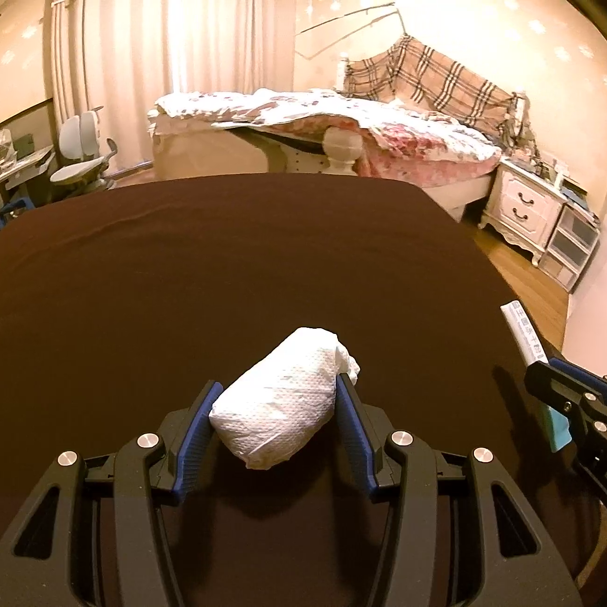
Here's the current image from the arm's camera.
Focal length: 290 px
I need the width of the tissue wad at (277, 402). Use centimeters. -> 3.5 cm
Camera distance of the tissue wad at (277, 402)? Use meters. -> 0.097 m
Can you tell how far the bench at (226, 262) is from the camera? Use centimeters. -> 22.7 cm
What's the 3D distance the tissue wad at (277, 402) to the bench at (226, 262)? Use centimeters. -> 15.4 cm
